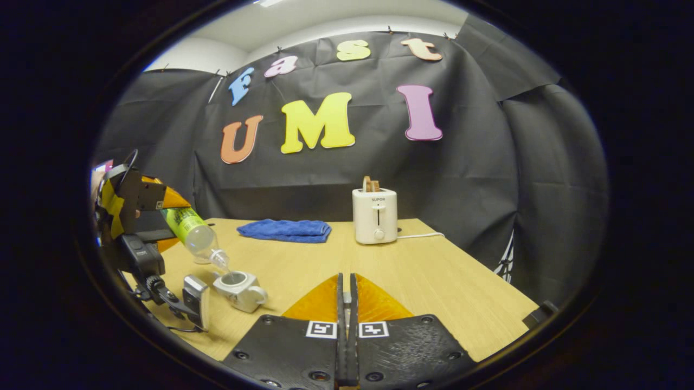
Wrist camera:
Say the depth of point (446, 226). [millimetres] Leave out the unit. 662
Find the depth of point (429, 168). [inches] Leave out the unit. 25.4
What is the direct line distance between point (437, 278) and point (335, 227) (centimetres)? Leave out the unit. 48.1
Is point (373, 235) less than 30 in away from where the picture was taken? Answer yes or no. Yes.
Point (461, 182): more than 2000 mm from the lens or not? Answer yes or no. No.
